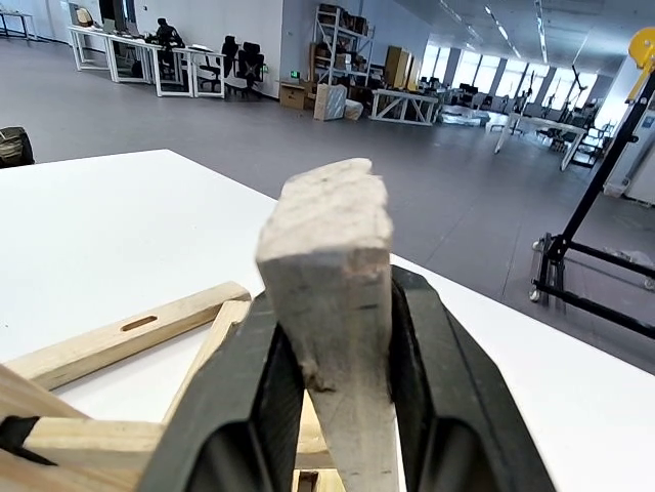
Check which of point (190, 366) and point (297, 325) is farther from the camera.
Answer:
Point (190, 366) is the more distant one.
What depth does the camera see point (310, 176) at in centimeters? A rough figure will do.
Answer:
8 cm.
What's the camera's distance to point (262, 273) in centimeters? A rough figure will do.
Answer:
It's 6 cm away.
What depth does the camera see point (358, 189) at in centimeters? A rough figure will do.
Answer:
Roughly 7 cm.
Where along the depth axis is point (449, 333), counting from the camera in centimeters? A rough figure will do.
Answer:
Approximately 6 cm.
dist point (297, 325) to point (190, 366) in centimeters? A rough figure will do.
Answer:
Approximately 26 cm.
